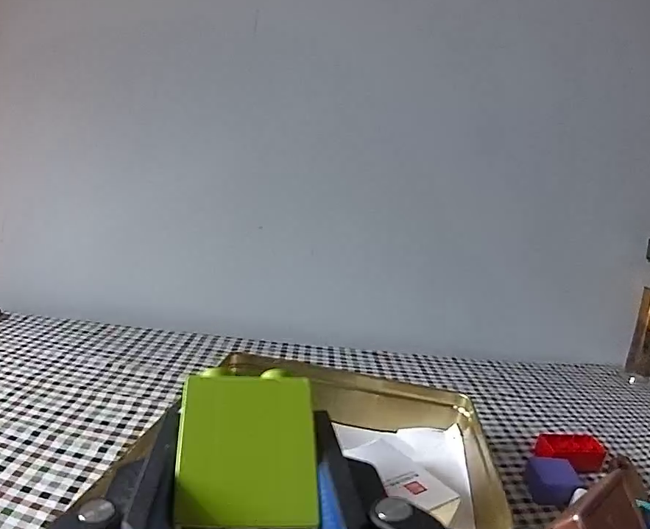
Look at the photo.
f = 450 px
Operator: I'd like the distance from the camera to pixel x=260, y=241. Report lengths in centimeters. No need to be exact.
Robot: I'd estimate 54 centimeters.
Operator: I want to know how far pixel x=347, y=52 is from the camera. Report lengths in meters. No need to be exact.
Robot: 0.51 meters, roughly.
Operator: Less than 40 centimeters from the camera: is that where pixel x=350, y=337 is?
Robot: no
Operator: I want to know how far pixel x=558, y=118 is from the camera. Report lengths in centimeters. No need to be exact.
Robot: Depth: 55 centimeters.
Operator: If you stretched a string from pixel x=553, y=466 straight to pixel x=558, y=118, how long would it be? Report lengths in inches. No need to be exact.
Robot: They're about 18 inches apart.
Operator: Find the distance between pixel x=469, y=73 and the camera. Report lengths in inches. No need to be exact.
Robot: It's about 21 inches away.
